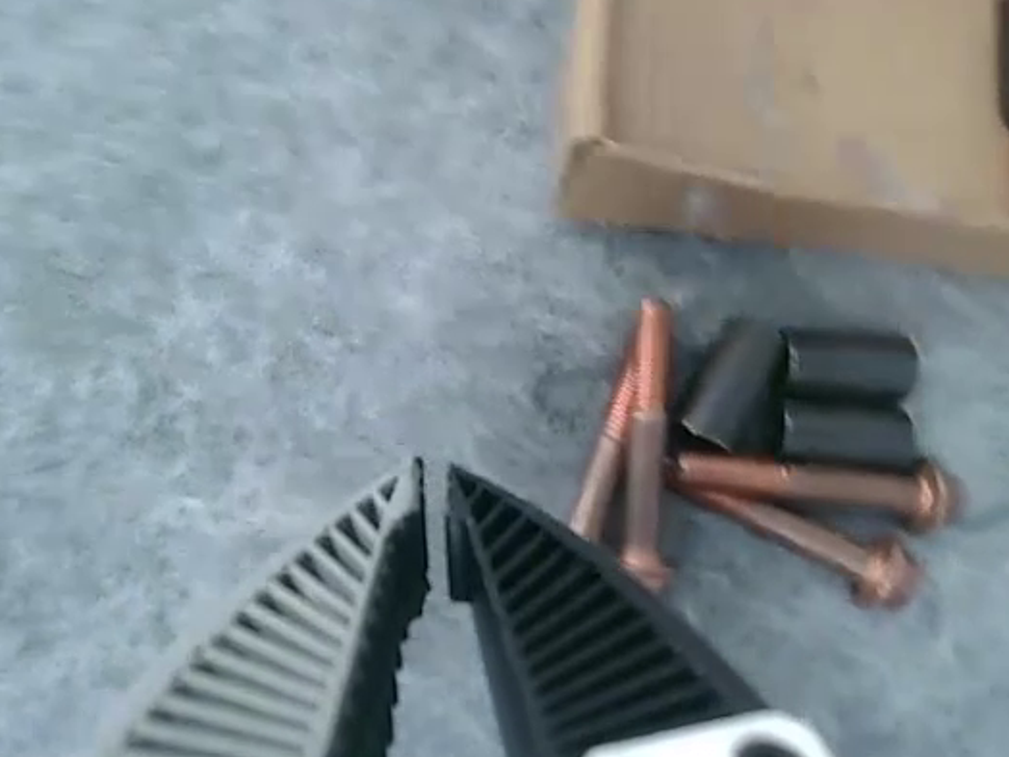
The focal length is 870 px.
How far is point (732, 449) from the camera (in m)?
0.205
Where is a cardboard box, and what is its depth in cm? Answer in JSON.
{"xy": [782, 79], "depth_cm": 23.3}
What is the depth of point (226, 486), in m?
0.203
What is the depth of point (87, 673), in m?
0.196
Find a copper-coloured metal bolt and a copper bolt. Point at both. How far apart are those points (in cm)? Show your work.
Copper-coloured metal bolt: at (923, 497), depth ≈ 20.5 cm
Copper bolt: at (653, 336), depth ≈ 20.3 cm
Gap in the image plane ≈ 7.4 cm
Depth gap = 20.5 − 20.3 = 0.2 cm
Distance = √(gap in the image plane² + depth gap²) = √(7.4² + 0.2²) = 7.4 cm
